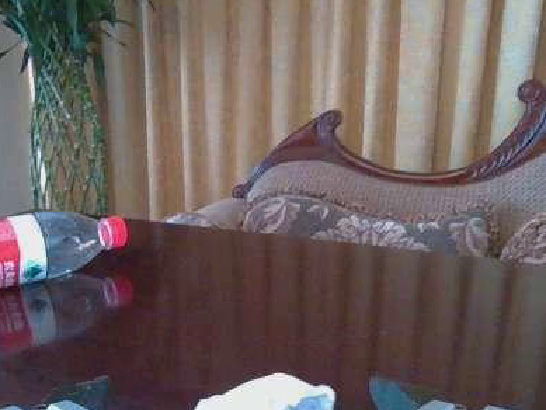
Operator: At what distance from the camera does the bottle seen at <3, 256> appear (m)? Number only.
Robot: 0.451
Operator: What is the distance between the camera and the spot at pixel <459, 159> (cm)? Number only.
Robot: 220.5
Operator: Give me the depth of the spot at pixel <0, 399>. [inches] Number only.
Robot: 12.0
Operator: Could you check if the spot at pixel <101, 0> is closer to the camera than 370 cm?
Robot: yes
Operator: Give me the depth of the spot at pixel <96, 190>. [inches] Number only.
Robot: 88.7
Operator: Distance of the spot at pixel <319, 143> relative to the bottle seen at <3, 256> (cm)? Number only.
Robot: 146.6
